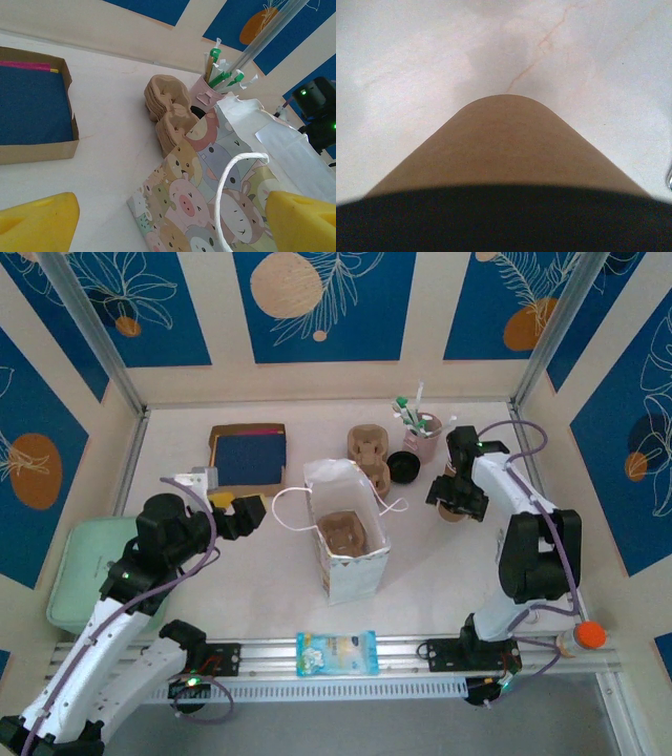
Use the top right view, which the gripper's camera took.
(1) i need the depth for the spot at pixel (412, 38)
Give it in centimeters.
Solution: 14.1 cm
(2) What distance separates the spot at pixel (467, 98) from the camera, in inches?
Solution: 6.1 in
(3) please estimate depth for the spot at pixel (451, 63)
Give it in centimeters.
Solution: 14.7 cm
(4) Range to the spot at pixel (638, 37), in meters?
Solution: 0.140 m
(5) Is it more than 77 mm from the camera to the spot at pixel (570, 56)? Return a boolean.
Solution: true
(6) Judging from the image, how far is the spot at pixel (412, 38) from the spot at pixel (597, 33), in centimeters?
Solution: 12.6 cm
